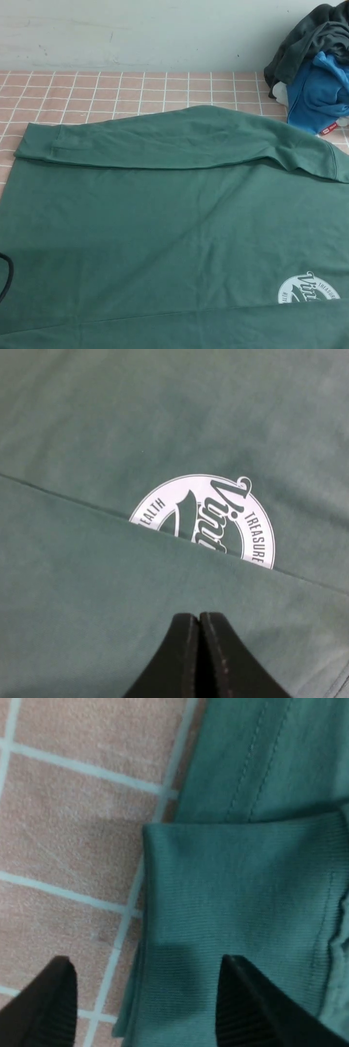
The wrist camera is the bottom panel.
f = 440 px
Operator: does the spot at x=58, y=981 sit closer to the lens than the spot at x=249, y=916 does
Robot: yep
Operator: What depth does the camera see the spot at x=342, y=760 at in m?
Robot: Close to 0.135 m.
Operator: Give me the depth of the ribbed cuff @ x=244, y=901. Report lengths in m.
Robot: Somewhere near 0.140 m.
